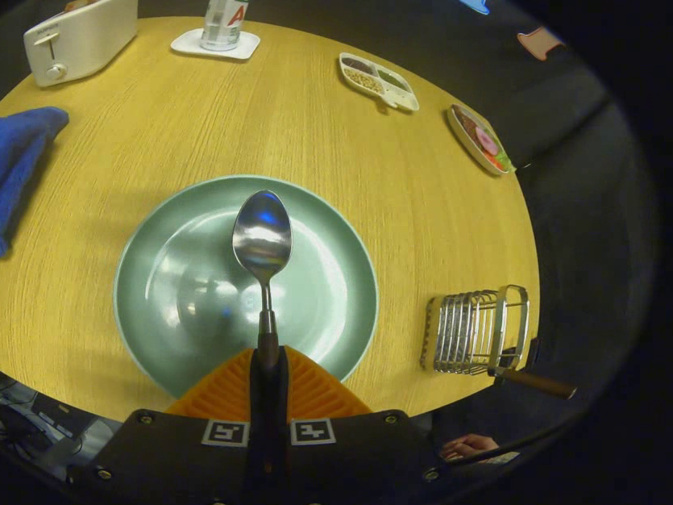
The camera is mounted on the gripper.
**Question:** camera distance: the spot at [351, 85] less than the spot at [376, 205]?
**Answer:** No

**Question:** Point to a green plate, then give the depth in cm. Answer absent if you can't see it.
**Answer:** [161, 335], 14.5 centimeters

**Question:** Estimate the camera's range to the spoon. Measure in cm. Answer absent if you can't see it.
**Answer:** 14.1

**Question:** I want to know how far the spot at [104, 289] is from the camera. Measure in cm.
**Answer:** 13.6

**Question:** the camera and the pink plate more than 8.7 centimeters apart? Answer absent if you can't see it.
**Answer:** absent

